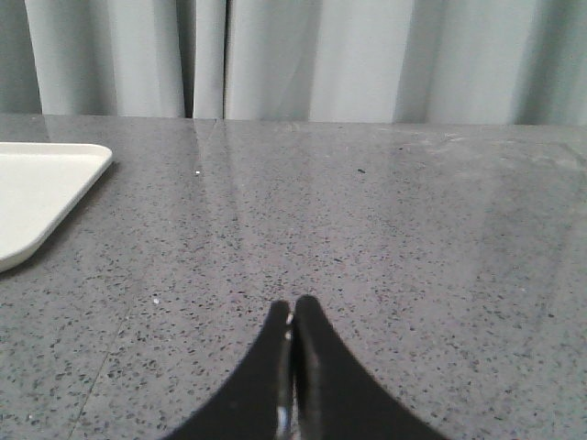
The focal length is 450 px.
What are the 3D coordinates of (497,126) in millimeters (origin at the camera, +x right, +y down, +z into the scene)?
(288, -115, 633)

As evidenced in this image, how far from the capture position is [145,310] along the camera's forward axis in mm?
249

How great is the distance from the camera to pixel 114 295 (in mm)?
260

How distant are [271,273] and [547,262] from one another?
7.35 inches

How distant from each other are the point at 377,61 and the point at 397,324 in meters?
0.444

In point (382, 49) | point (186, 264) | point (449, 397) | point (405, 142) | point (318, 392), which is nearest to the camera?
point (318, 392)

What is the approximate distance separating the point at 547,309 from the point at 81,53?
60.1cm

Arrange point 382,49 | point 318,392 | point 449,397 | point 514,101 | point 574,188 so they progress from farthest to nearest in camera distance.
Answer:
1. point 514,101
2. point 382,49
3. point 574,188
4. point 449,397
5. point 318,392

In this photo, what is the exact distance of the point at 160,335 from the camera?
23.1 centimetres

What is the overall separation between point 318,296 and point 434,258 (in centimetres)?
9.3

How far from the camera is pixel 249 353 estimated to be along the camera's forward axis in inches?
3.38

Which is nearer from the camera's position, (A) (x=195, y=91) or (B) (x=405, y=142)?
(B) (x=405, y=142)

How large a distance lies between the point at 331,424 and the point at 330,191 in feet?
1.148

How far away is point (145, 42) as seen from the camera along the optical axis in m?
0.574

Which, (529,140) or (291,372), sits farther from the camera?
(529,140)

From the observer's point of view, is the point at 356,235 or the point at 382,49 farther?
the point at 382,49

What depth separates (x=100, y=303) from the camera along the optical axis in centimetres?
25.3

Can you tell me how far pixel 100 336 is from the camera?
23.0 cm

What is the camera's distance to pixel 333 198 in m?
0.394

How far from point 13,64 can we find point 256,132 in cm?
34.7

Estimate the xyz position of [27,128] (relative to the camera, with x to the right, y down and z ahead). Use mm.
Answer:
(-314, -96, 544)

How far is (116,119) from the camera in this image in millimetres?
596

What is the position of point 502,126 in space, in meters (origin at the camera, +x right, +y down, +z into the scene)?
(0.295, -0.116, 0.634)
